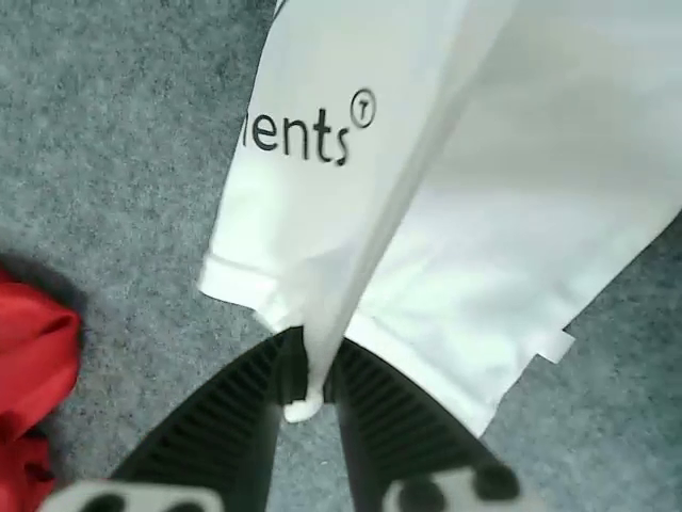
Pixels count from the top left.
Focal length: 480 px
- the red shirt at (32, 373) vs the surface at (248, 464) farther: The red shirt at (32, 373).
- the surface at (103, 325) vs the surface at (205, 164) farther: The surface at (103, 325).
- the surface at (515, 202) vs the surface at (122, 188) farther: The surface at (122, 188).
